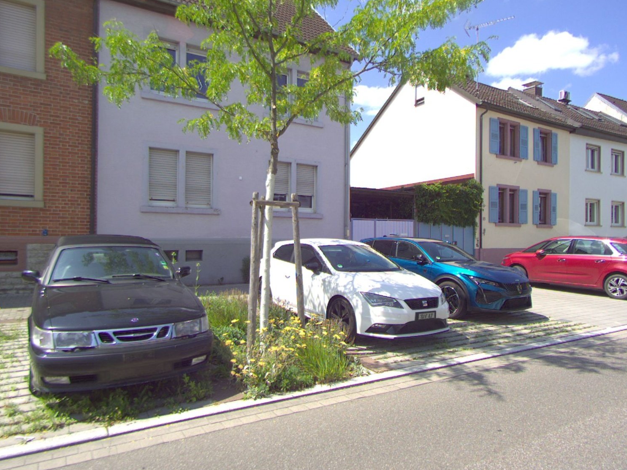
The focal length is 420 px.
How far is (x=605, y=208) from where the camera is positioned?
79.6 ft

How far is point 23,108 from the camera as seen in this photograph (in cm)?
935

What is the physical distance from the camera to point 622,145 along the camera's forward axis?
25082 millimetres

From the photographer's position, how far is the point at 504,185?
1934 centimetres

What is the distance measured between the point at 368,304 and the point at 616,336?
4.27 m

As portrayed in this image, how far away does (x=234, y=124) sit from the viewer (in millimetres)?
6003

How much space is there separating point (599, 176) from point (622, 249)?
1539 cm

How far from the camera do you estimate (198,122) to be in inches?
241

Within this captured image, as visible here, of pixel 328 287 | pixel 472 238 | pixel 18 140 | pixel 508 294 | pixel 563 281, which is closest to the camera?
pixel 328 287

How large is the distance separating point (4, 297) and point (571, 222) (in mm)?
24484

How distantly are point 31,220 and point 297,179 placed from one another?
7404mm

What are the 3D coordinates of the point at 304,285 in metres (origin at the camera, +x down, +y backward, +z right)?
(0.81, -6.85, -0.16)

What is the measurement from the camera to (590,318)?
817cm

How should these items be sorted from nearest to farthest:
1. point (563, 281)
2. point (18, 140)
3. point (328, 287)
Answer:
point (328, 287) < point (18, 140) < point (563, 281)

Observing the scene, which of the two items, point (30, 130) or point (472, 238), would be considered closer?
point (30, 130)

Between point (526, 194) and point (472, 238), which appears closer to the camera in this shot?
point (472, 238)

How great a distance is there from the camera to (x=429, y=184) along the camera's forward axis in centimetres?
1641

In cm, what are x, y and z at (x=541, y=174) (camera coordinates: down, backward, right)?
(-283, -2083, 1121)

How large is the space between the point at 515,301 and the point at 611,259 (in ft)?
18.2

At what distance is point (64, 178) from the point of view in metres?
9.85

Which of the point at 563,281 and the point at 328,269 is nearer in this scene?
the point at 328,269

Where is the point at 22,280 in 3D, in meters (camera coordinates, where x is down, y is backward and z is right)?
(1.00, -9.33, -6.69)

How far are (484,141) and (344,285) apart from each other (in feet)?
49.3
